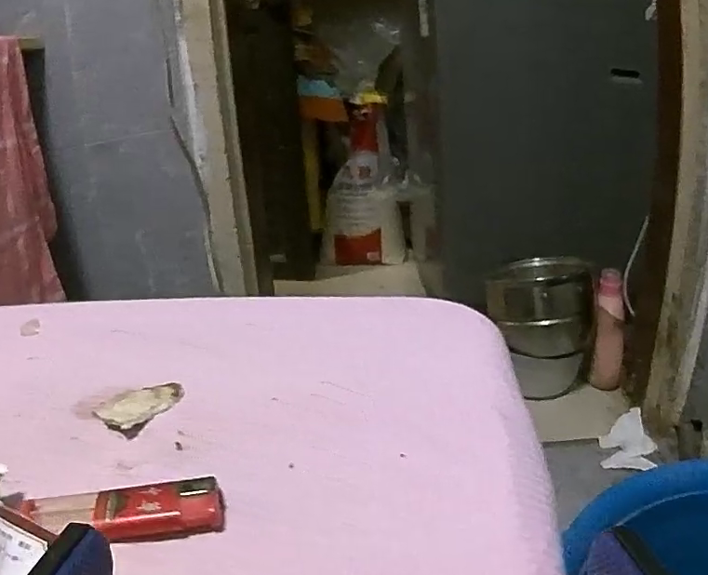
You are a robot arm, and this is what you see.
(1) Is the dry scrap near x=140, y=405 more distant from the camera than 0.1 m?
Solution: yes
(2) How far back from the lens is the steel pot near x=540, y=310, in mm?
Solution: 977 mm or so.
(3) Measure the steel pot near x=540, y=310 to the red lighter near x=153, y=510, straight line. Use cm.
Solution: Roughly 89.3 cm.
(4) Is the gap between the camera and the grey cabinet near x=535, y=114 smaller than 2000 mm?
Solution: yes
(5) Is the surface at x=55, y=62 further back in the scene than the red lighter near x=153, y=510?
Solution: yes
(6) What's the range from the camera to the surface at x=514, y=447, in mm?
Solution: 211 mm from the camera.
